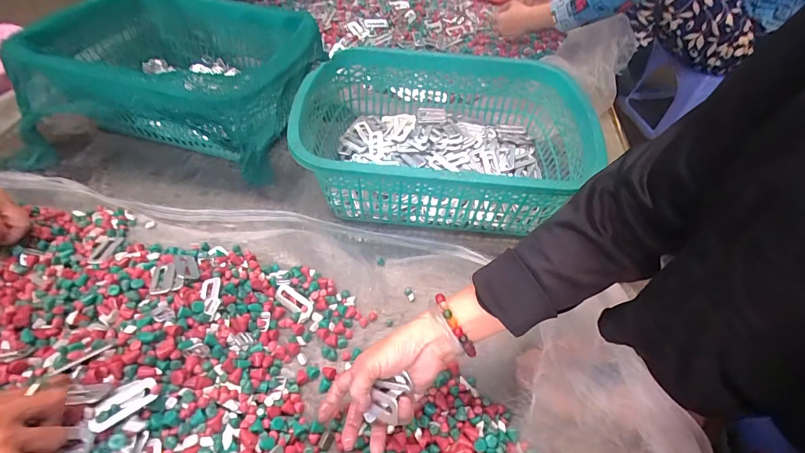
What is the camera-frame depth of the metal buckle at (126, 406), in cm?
37.5
